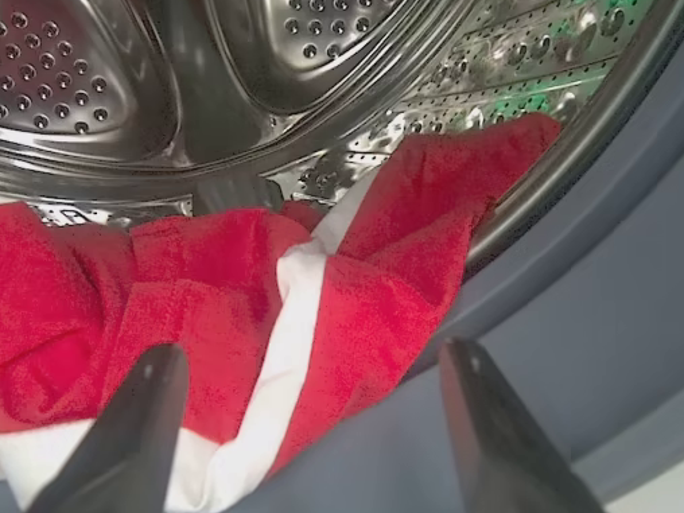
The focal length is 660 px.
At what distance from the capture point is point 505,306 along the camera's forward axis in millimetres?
196

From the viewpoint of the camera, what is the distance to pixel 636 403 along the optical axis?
0.148 m

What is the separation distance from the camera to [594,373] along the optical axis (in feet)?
0.528

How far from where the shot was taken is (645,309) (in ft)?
0.514

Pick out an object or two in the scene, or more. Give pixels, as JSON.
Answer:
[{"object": "clothes", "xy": [57, 322]}]

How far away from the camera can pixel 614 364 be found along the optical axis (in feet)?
0.516

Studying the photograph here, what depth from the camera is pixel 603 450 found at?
0.148m

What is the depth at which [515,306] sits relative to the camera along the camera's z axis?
0.636 feet
